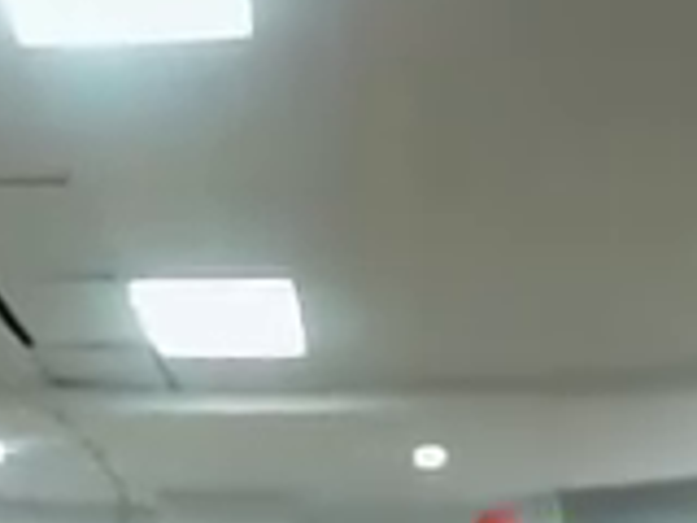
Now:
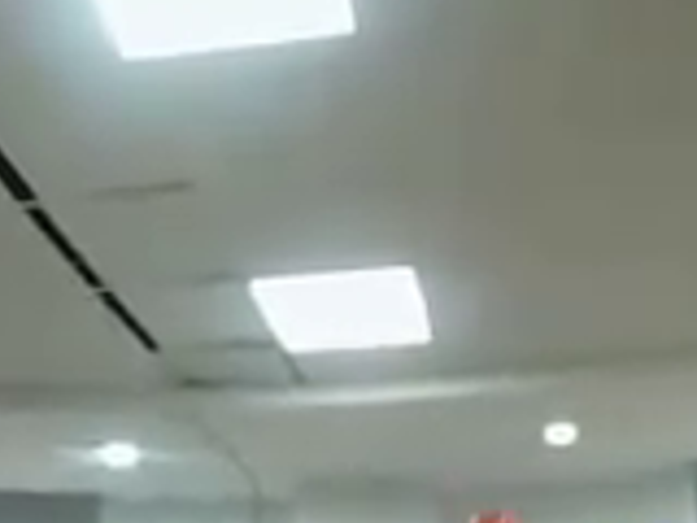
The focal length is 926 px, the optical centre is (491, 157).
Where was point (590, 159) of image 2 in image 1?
[476, 181]
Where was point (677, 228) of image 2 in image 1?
[558, 257]
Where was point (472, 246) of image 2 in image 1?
[350, 263]
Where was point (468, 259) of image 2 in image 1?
[346, 276]
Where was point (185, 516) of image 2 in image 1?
[50, 517]
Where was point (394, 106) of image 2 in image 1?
[285, 114]
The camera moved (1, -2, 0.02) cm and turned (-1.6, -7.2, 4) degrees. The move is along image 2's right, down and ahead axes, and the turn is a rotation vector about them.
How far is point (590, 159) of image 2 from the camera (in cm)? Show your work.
In image 1: (476, 181)
Lens distortion: small
Without the rotation = (476, 181) rotated by (1.6, 7.2, -4) degrees = (593, 152)
Shift in y = 152 - 159 = -7 px, too small to triangulate
Estimated depth ≈ 275.3 cm
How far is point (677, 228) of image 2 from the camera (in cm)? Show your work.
In image 1: (558, 257)
Lens distortion: small
Without the rotation = (558, 257) rotated by (1.6, 7.2, -4) degrees = (682, 223)
Shift in x = 682 - 677 = 5 px, too small to triangulate
Estimated depth ≈ 314.9 cm
